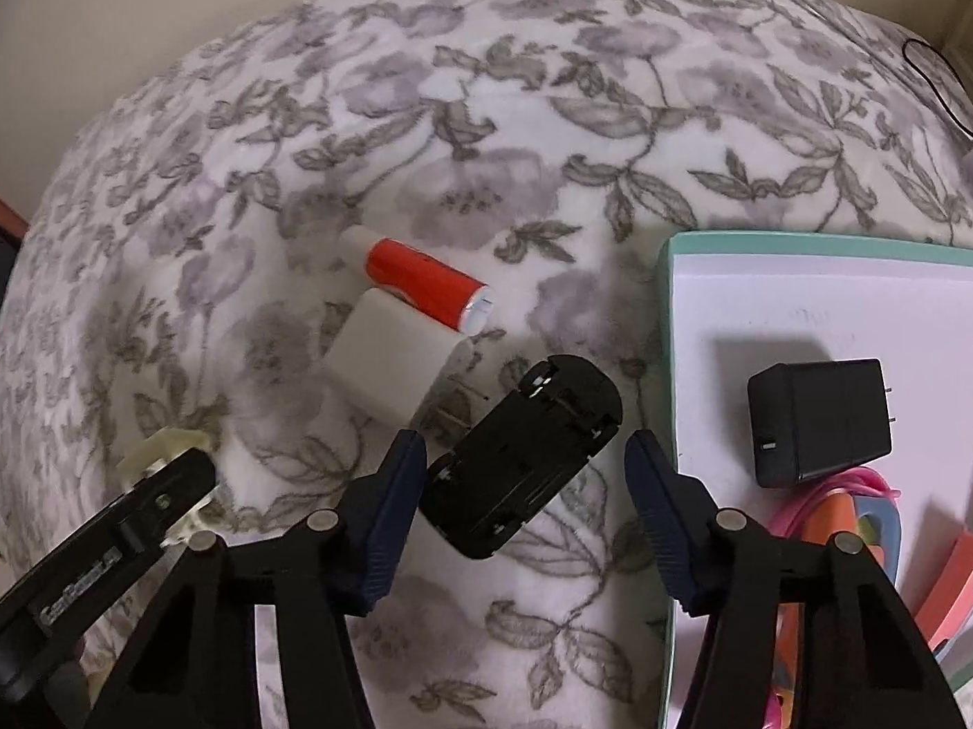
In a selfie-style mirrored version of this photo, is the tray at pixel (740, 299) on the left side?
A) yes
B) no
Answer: A
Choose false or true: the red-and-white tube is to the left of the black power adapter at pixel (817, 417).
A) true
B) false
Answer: A
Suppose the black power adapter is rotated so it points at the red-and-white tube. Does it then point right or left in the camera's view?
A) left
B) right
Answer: A
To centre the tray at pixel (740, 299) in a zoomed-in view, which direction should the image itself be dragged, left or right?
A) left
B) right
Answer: A
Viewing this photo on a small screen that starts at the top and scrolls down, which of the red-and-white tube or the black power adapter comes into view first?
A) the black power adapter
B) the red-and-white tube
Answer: B
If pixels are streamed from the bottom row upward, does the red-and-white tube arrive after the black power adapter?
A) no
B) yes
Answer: B
